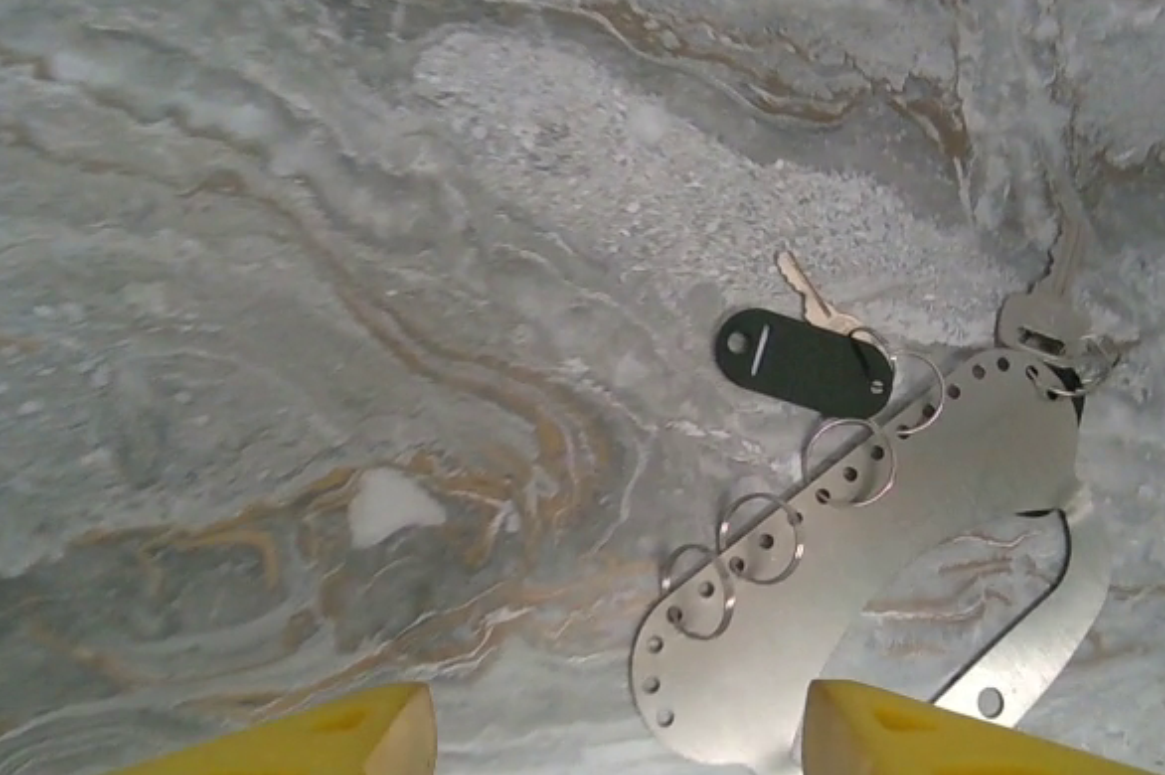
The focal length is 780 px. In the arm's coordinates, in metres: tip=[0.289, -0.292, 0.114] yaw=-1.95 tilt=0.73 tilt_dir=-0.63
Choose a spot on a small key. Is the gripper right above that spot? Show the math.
Small key: at (824, 314)
Spot straight below the gripper: (528, 684)
Offset right in the picture ≈ 0.080 m
Offset up in the picture ≈ 0.097 m
Picture right, in the arm's axes = (cos(yaw), sin(yaw)) = (cos(-1.95), sin(-1.95)) = (-0.370, -0.929)
Picture up, in the arm's axes = (-sin(yaw), cos(yaw)) = (0.929, -0.370)
Move = offset right × picture right + offset up × picture up = 0.080 × (-0.370, -0.929) + 0.097 × (0.929, -0.370) = (0.061, -0.110) m
New position = tip + move = (0.289, -0.292) + (0.061, -0.110) = (0.350, -0.402) m
Distance to move = √(0.061² + (-0.110)²) = 0.126 m
Lined up (within 0.02 m)? 0.126 ≥ 0.02, so no
